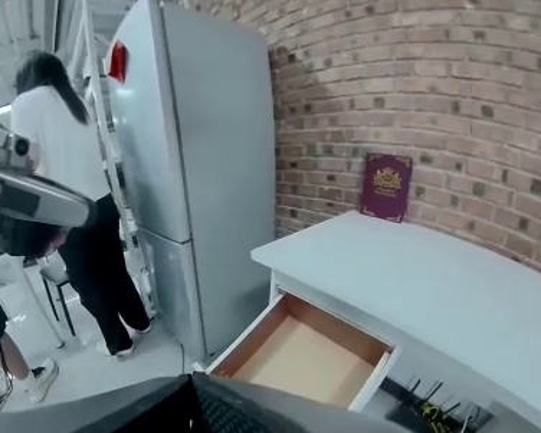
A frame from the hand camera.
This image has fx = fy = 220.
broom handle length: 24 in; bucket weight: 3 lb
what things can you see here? there's a fridge, a white desk with a drawer, a dark red book, a brick wall, a ladder and a person in a white top.
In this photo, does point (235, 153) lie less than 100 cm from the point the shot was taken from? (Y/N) Y
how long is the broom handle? 24 in
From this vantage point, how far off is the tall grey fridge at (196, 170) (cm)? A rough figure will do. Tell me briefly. I'd estimate 71 cm.
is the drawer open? yes, the drawer is pulled open.
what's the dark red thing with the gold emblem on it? a book or passport-style cover
